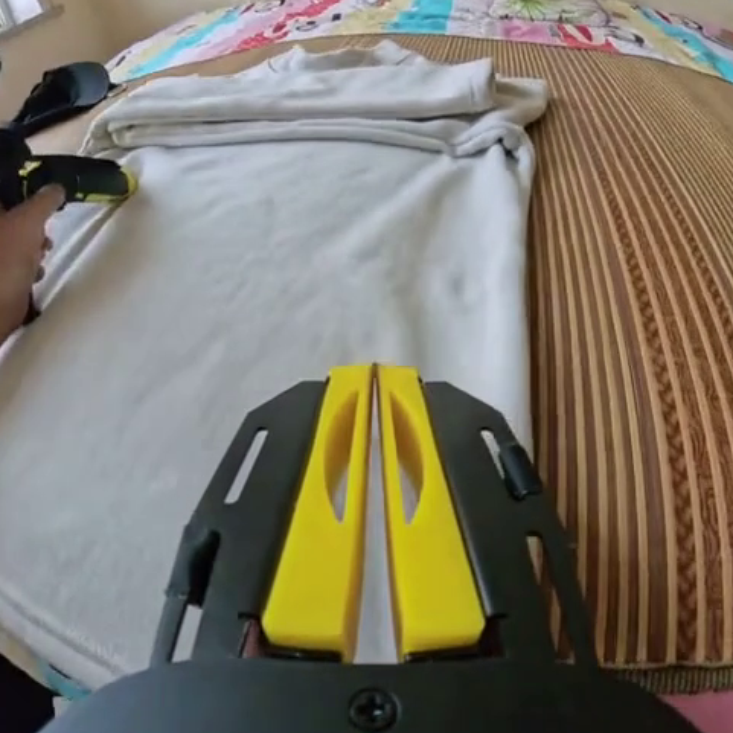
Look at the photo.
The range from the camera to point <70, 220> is 0.37 m.
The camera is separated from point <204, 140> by 0.43 m.
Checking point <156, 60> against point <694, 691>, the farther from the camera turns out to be point <156, 60>.
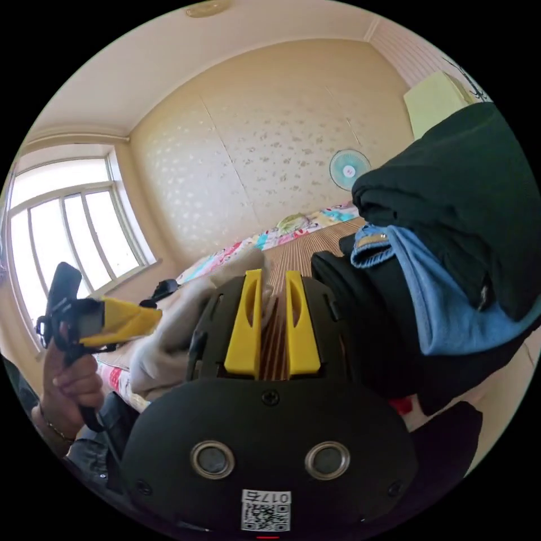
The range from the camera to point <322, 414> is 0.04 m.
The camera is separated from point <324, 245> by 0.74 m.
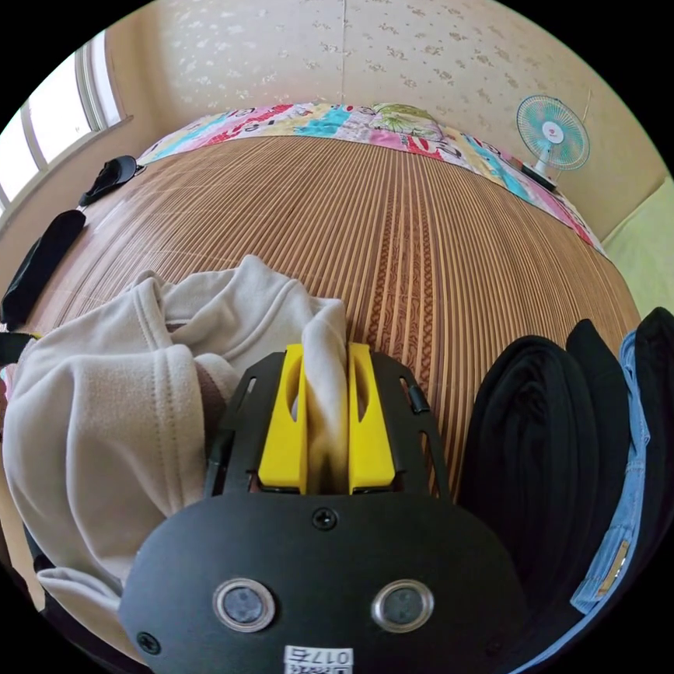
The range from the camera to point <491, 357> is 0.22 m.
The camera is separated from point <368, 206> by 0.33 m.
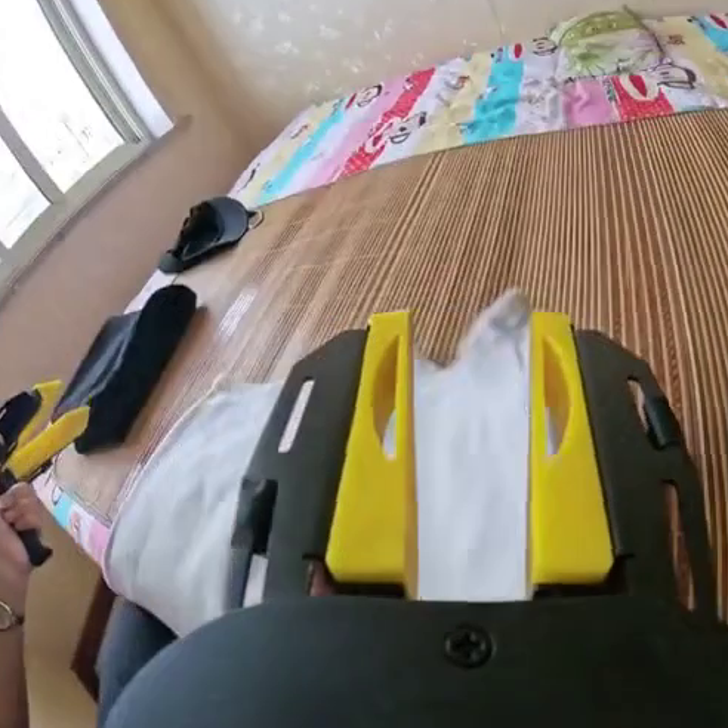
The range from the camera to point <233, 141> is 2.16 m.
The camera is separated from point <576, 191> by 0.61 m.
